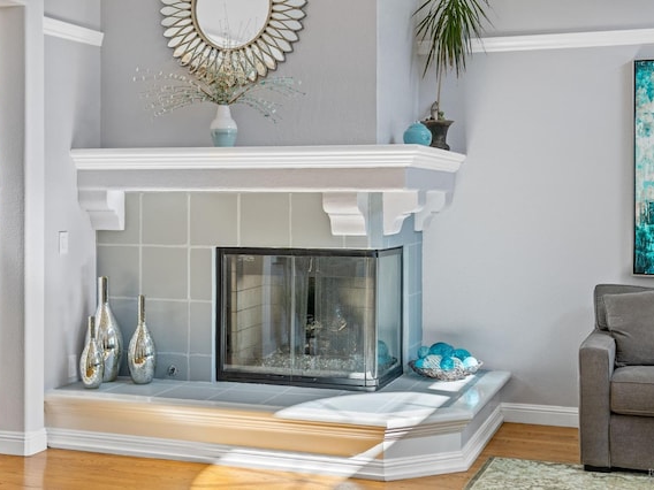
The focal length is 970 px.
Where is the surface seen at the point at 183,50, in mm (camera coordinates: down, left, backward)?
(-982, 721, -4850)

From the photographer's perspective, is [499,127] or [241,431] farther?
[499,127]

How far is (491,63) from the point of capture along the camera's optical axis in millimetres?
5151

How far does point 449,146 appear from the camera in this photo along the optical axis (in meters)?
5.20

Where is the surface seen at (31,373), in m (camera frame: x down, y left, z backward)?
(0.60, 1.39, -4.53)

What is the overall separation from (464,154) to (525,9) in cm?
82

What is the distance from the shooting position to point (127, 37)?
4.96 metres

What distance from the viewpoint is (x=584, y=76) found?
5010 millimetres

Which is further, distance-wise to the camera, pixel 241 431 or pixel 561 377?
pixel 561 377

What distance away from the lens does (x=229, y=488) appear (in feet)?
13.2

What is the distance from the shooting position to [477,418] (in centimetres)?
460

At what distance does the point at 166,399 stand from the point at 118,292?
0.80 metres

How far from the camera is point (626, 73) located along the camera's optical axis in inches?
194

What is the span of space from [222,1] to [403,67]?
3.20ft

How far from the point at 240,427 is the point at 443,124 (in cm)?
188

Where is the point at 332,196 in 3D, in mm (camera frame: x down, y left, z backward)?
(-227, -24, -4469)

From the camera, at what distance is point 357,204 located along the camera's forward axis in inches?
175

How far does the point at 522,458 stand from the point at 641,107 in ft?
6.12

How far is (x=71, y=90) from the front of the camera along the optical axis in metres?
4.82

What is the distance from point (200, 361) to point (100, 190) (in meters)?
1.01
